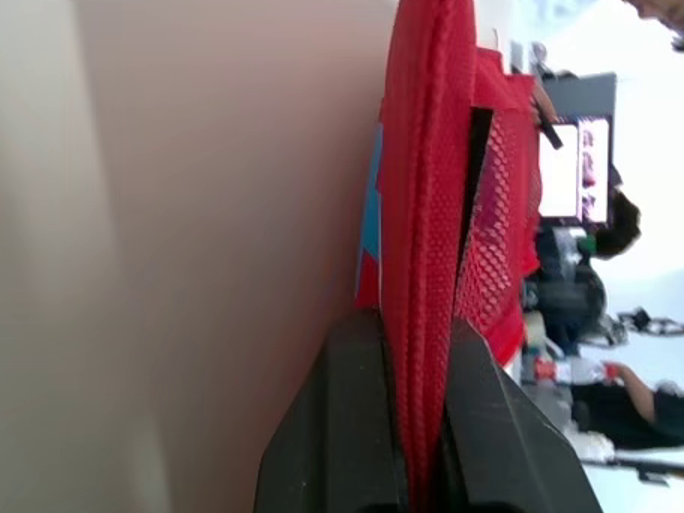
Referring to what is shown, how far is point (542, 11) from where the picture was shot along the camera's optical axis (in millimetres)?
982

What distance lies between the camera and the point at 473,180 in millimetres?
70

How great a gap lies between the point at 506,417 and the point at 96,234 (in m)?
0.055

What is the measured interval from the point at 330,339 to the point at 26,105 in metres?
0.046

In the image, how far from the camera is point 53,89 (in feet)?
0.234

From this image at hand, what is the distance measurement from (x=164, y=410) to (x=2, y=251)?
2.9cm

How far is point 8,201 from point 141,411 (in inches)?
1.21

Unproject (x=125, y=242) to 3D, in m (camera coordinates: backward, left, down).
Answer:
(-0.079, 0.029, -0.002)

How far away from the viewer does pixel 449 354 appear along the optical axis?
67 mm

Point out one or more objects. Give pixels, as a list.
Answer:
- pouch (432, 207)

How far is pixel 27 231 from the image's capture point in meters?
0.068

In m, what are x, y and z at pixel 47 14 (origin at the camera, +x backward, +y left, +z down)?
(-0.071, 0.036, -0.030)

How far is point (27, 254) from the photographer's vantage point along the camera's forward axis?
2.69 inches

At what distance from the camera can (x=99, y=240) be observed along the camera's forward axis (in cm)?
7.6

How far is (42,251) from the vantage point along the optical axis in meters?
0.070
